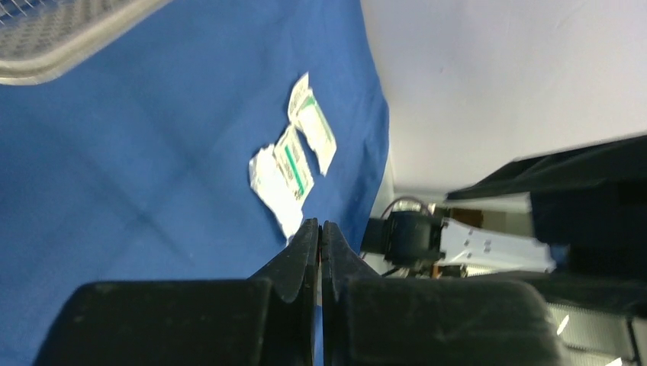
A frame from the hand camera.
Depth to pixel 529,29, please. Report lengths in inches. Roughly 20.8 inches
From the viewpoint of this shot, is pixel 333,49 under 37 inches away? Yes
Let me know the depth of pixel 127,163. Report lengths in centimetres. Roughly 18.7 centimetres
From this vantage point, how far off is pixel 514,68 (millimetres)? Roughly 582 millimetres
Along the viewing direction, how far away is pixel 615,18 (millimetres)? Roughly 488 millimetres
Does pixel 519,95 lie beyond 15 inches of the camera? Yes
